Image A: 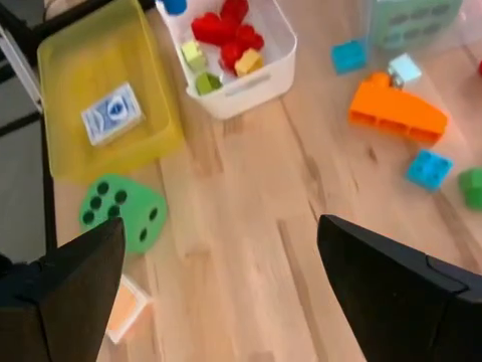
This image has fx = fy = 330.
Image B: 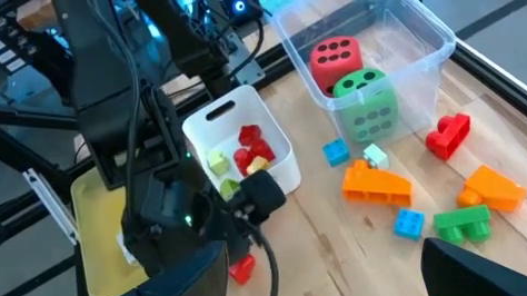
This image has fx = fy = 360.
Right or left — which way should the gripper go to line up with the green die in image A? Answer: left
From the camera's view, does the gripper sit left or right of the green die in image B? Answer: left
